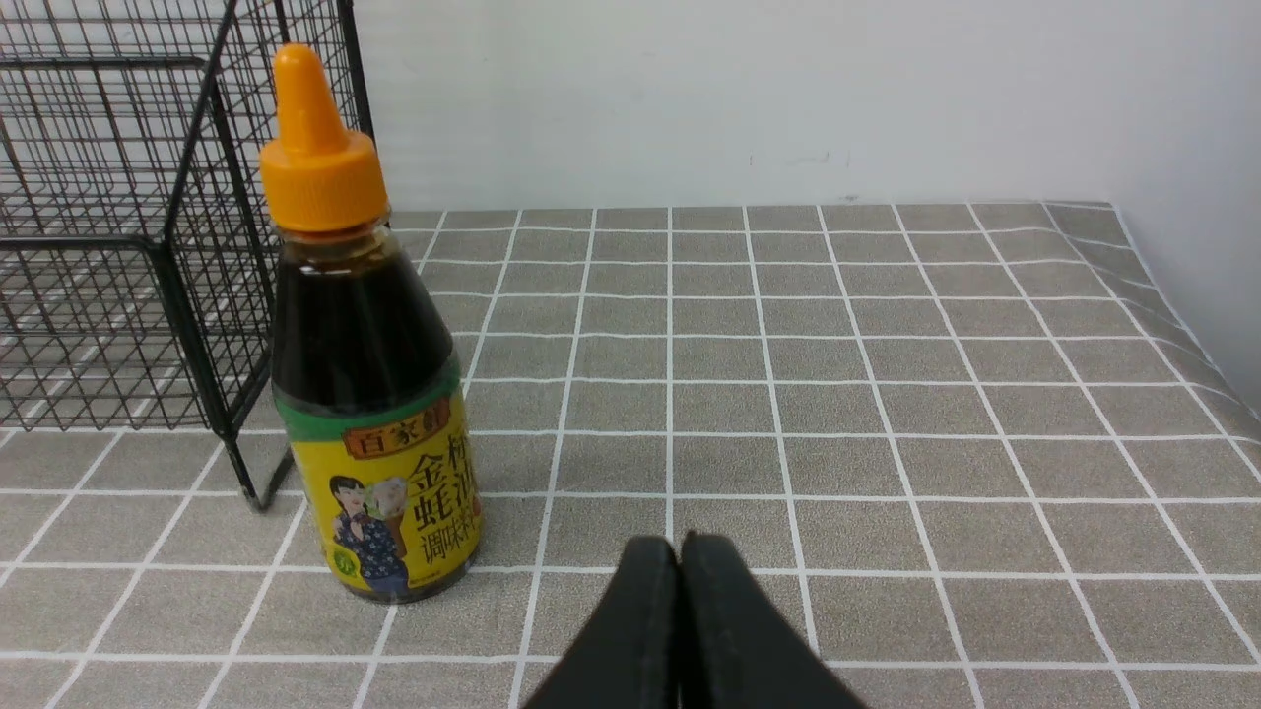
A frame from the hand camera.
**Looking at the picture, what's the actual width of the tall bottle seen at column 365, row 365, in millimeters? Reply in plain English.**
The tall bottle seen at column 365, row 365 has a width of 47 mm.

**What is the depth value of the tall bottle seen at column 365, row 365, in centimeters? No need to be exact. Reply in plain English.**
The tall bottle seen at column 365, row 365 sits 26 cm from the camera.

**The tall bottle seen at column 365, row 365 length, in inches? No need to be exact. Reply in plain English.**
The estimate for the length of the tall bottle seen at column 365, row 365 is 7 in.

